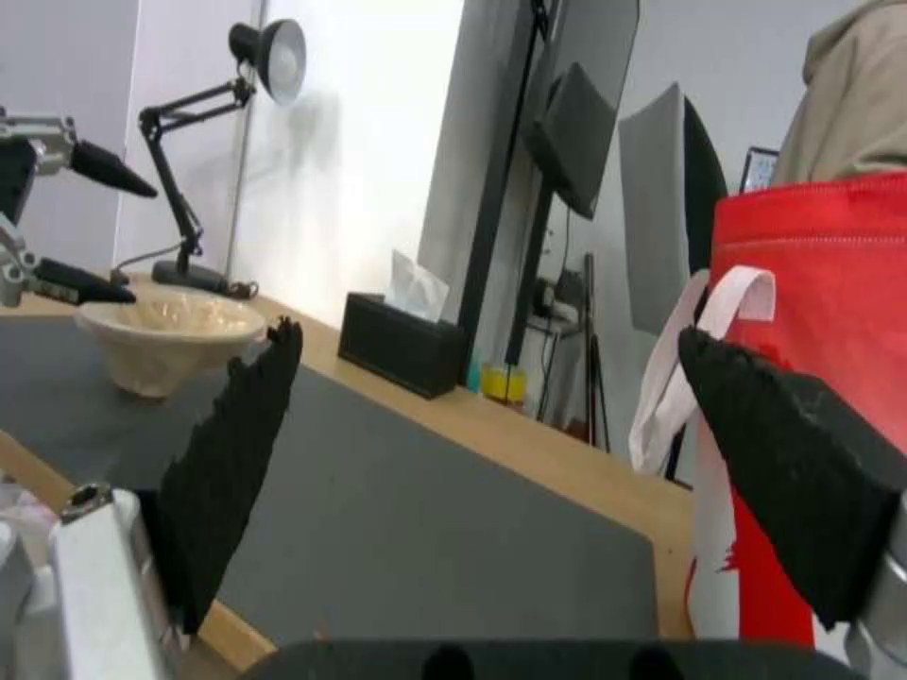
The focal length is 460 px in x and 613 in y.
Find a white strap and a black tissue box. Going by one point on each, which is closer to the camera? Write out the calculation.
White strap: pixel (744, 291), depth: about 24.5 cm
Black tissue box: pixel (411, 350), depth: about 80.6 cm
Compare the depths: 24.5 < 80.6
Closer: white strap
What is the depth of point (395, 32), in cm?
97.4
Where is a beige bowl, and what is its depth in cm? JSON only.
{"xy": [137, 338], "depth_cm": 46.3}
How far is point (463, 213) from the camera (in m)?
1.121
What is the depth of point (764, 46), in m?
2.585
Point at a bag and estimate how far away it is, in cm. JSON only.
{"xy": [808, 277], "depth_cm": 23.2}
